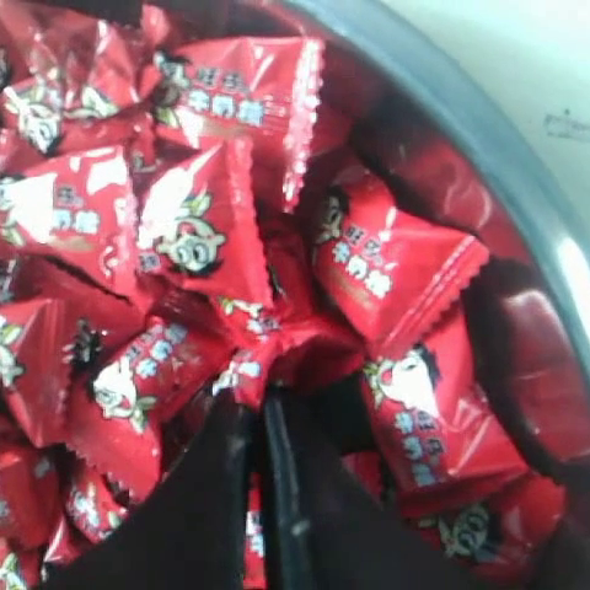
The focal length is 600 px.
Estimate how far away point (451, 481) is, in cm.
11.2
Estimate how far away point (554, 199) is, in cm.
9.2
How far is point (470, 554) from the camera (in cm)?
11.1
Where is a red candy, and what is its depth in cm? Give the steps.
Position in the image: (223, 89)
Edges: (155, 109), (312, 126)
Span in the image = sqrt((312 - 155)^2 + (126 - 109)^2) = 158 px
Actual span ≈ 3.1 cm
Depth = focal length * actual span / span in the image = 600 * 3.1 / 158 = 11.8 cm
